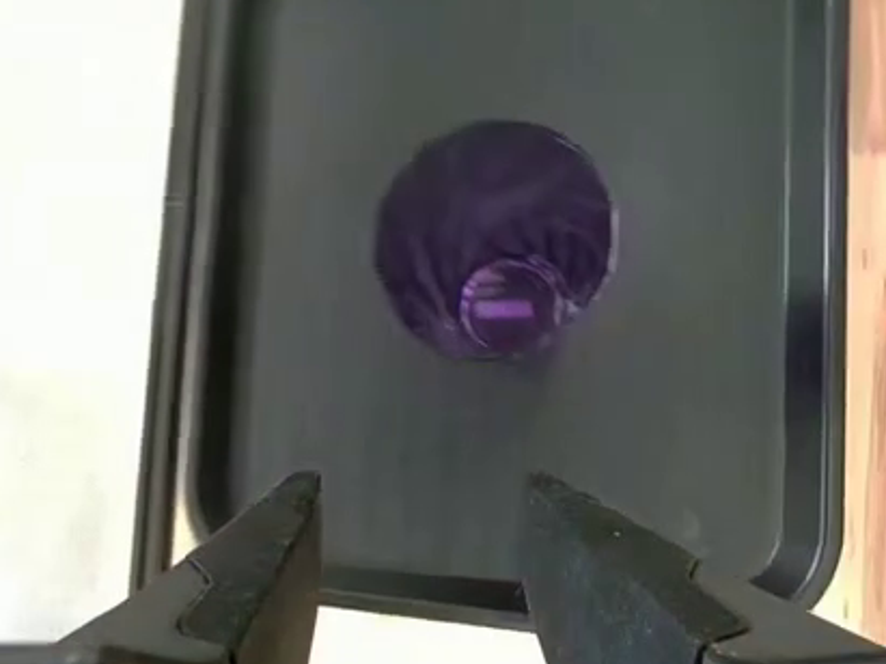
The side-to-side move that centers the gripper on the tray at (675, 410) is 6.3 in right.
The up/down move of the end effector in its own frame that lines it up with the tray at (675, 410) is 3.5 in down.
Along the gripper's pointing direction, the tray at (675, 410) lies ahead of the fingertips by 10.1 in.
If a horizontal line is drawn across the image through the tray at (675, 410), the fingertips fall below it.
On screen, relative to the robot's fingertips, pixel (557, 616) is lower.
